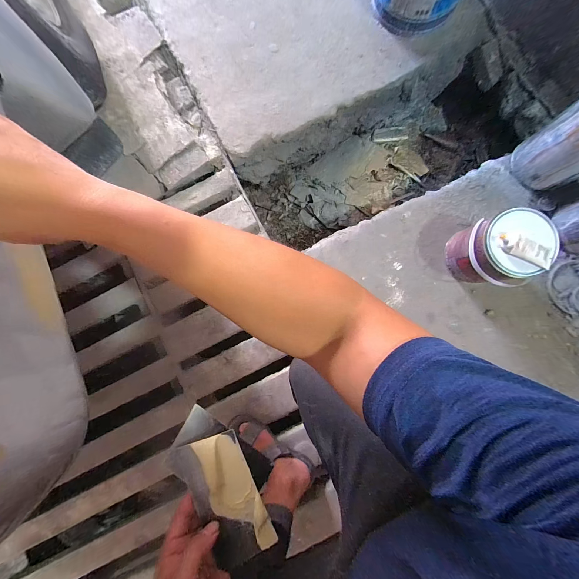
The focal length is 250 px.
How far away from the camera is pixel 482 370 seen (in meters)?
0.162

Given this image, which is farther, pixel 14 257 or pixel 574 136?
pixel 574 136

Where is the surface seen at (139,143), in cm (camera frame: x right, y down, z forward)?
(-49.2, -48.0, 81.5)

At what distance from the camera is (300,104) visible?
2.633 ft

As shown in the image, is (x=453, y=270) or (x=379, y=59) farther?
(x=379, y=59)

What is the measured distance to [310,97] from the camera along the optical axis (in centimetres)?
80.1

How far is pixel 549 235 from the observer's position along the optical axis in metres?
0.519

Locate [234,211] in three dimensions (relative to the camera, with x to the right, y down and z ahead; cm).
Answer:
(-17.4, -24.7, 78.3)

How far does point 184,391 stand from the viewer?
73.1 cm

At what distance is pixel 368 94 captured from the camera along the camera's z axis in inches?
31.54

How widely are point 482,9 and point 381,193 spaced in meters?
0.596

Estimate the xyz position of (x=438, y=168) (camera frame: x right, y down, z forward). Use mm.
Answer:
(593, -482, 990)

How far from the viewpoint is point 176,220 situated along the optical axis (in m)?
0.179

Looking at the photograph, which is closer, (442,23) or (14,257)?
(14,257)

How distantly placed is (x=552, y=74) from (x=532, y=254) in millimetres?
650

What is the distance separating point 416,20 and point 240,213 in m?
0.789

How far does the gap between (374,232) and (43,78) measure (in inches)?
30.45

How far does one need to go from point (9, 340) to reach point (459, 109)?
54.15 inches

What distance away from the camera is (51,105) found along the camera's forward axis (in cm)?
46.2

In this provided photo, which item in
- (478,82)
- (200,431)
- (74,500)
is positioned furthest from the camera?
(478,82)

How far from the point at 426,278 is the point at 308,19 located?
0.949 meters

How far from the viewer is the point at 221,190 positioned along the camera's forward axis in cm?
81.1

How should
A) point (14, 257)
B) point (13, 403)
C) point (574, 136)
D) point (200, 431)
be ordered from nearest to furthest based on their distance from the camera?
point (13, 403), point (14, 257), point (200, 431), point (574, 136)
